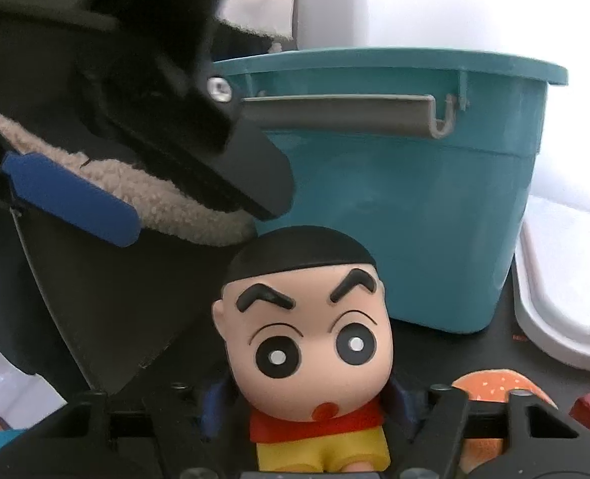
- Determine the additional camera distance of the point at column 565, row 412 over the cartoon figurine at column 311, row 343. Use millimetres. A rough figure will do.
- About 34 millimeters
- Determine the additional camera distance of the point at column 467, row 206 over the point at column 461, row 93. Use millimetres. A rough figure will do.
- About 25 millimeters
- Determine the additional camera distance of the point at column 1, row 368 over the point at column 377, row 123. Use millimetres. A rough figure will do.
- About 550 millimeters
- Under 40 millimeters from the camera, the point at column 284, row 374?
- Nope
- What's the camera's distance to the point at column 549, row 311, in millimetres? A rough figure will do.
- About 167 millimeters
